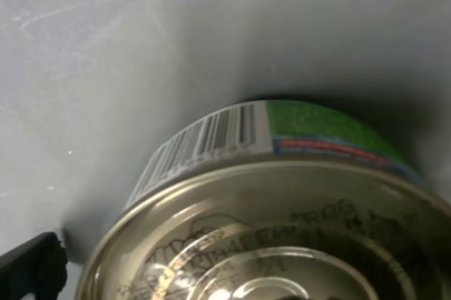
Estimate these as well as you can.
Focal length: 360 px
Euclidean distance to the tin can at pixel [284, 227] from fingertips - 41 millimeters
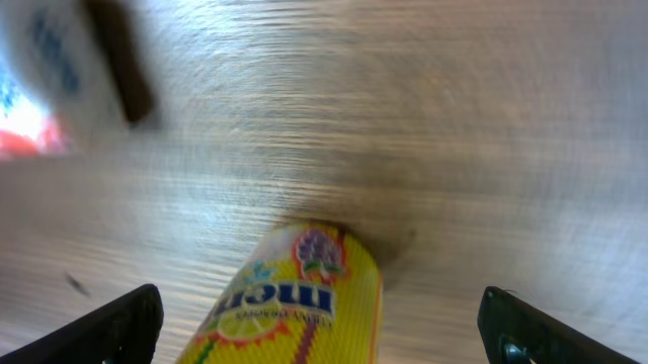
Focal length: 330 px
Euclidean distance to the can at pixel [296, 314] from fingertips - 11 millimeters
